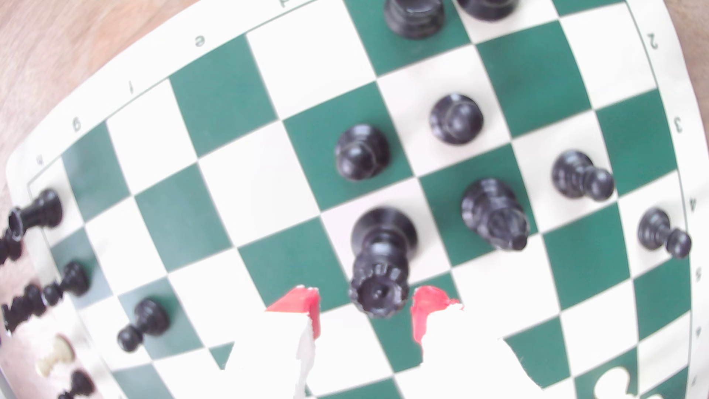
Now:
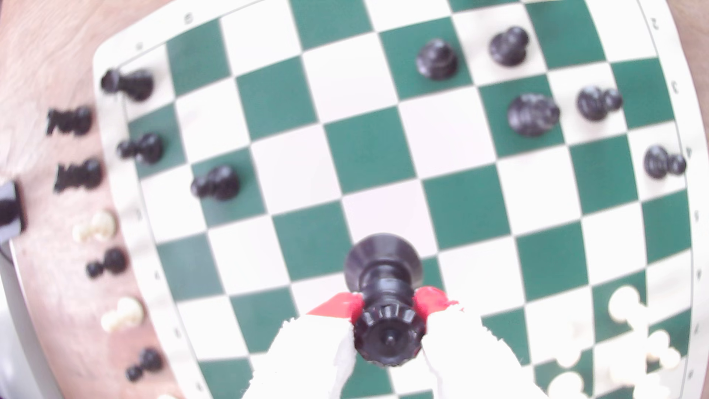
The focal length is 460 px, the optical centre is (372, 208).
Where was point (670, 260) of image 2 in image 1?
[667, 328]
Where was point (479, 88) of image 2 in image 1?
[421, 178]
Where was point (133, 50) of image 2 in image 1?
[36, 165]
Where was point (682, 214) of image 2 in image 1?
[682, 277]
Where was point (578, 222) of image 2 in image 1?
[557, 318]
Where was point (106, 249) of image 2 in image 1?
[67, 370]
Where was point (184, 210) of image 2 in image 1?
hidden
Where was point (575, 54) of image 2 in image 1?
[548, 110]
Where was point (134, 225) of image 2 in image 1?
[86, 352]
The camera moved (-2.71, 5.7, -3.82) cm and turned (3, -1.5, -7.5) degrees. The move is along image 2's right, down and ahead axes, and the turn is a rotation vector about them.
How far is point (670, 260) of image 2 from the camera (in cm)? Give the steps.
Match in image 1: (667, 328)
Lens distortion: too large to triangulate
Depth by eye ≈ 20.1 cm
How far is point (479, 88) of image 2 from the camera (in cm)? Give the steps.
Match in image 1: (421, 178)
Lens distortion: too large to triangulate
Depth by eye ≈ 20.1 cm
